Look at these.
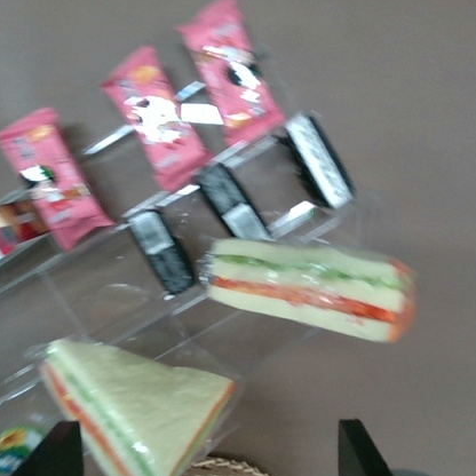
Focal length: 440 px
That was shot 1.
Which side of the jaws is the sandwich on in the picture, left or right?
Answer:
left
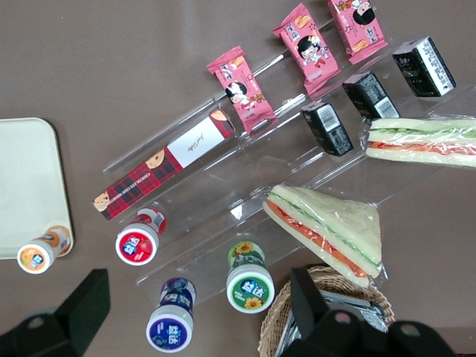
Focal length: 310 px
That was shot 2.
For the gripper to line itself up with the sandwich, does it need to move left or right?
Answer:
right
